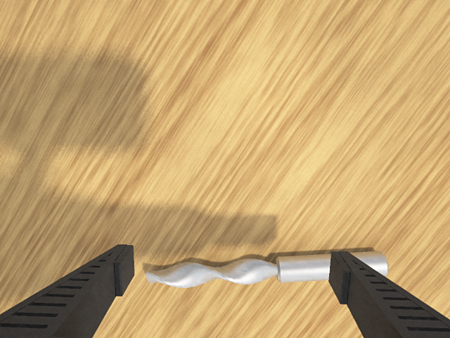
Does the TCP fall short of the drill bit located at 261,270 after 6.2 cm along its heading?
No.
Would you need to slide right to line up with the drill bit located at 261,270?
Yes.
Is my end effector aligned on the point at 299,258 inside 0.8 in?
No.
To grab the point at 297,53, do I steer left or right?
Right.
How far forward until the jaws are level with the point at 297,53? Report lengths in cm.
Around 4.6 cm.
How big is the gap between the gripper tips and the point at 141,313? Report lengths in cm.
Around 8.4 cm.
